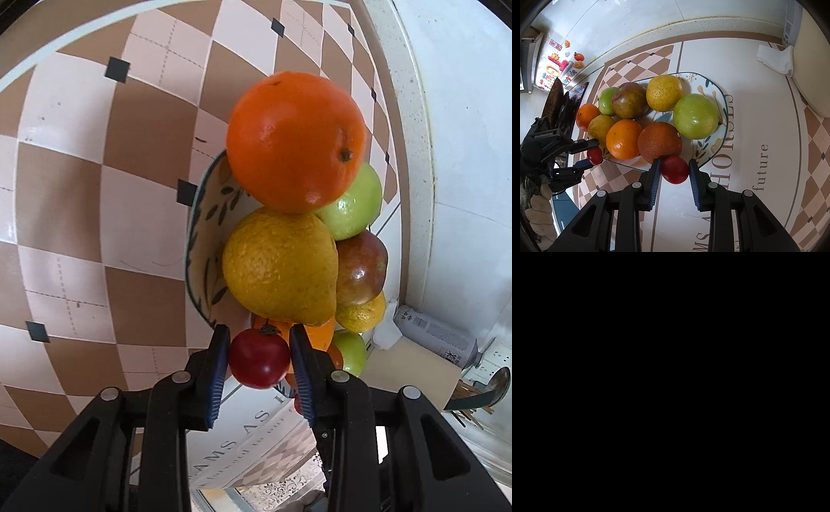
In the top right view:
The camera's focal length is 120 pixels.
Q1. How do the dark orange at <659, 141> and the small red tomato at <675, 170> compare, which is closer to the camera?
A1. The small red tomato is in front.

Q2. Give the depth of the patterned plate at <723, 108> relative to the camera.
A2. About 14.0 centimeters from the camera.

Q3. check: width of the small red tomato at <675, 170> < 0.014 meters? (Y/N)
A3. N

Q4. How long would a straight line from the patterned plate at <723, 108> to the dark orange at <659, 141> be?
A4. Looks like 8.8 centimeters.

